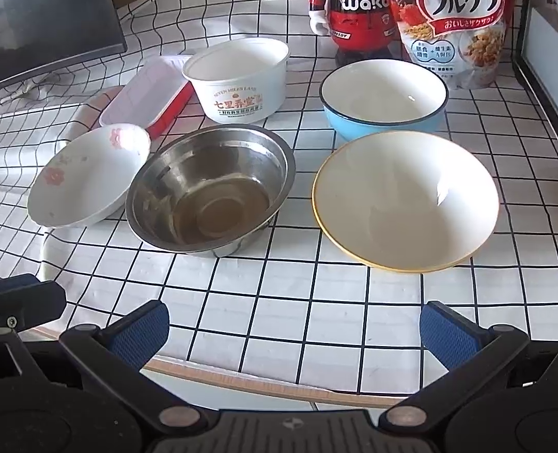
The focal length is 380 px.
Q1. Please report the distance between the lens and pixel 444,250.
A: 61cm
B: 265cm
C: 128cm
D: 30cm
A1. D

Q2. So is pixel 224,225 further from the camera than 80cm, would you say?
A: Yes
B: No
A2. B

Q3. Work out how far pixel 174,220 is from the camera's viewpoint.
A: 41cm
B: 22cm
C: 11cm
A3. A

Q4. Looking at this photo, is pixel 241,146 or pixel 311,105 farther from where the picture was taken?
A: pixel 311,105
B: pixel 241,146
A4. A

